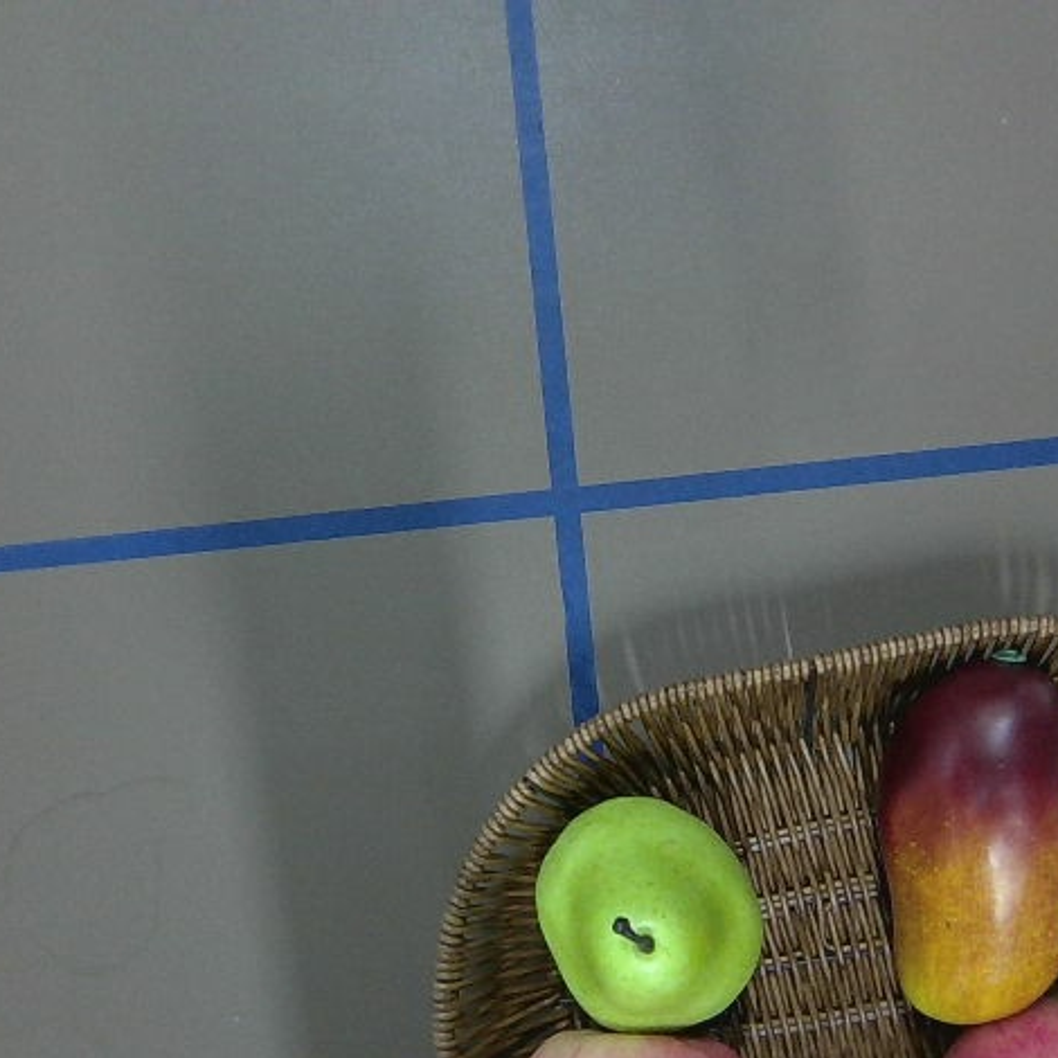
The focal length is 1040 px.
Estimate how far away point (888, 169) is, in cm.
38.4
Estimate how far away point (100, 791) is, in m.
0.400
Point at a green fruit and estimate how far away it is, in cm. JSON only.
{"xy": [647, 910], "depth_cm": 31.5}
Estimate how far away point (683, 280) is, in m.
0.387
